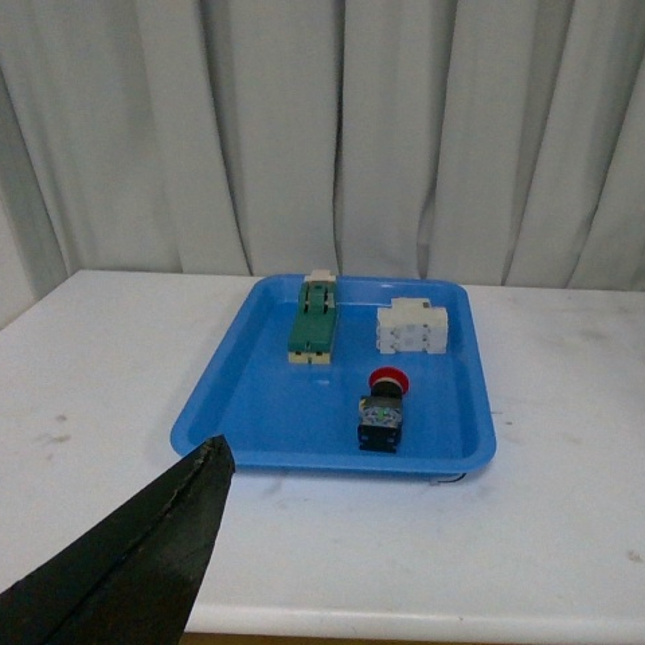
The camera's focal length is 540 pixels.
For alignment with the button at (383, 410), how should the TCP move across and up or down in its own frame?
Move the gripper 1.6 centimetres left and 21.8 centimetres down.
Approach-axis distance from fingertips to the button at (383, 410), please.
Roughly 28.5 centimetres.
